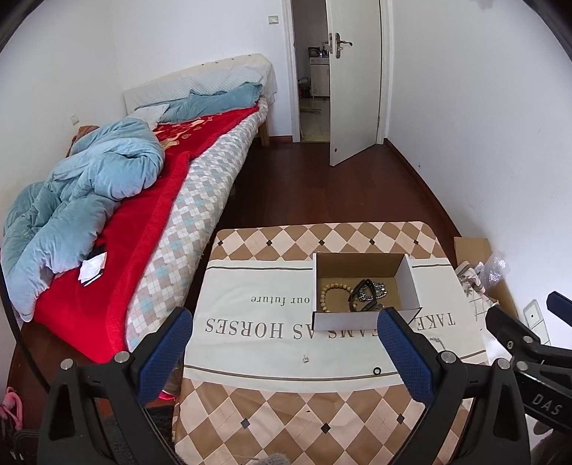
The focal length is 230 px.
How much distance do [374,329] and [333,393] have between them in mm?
134

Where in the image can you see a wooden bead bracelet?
(323, 297)

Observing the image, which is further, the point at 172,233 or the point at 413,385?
the point at 172,233

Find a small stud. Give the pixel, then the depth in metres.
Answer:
[305, 358], 0.331 metres

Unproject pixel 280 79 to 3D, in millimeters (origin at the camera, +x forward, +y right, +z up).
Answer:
(1751, -48, 1398)

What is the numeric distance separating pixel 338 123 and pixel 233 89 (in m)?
0.93

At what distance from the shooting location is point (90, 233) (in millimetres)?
473

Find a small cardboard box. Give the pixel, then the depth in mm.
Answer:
(341, 321), 335 mm

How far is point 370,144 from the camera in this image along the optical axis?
6.738ft

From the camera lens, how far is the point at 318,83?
155.13 inches

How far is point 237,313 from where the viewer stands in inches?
15.85

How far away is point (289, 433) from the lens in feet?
0.78

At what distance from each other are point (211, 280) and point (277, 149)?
1.83 metres

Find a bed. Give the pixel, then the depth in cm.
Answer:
(163, 212), 58.0 cm

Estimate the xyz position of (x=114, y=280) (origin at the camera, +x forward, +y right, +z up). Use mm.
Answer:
(395, -382, -103)

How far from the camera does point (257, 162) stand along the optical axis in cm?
189.5

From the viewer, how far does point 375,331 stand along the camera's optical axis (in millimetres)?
356

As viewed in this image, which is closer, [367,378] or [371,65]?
[367,378]

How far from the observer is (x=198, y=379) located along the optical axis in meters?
0.30

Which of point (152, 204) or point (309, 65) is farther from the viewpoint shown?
point (309, 65)

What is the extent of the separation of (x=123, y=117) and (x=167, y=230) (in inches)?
89.07

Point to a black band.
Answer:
(362,292)
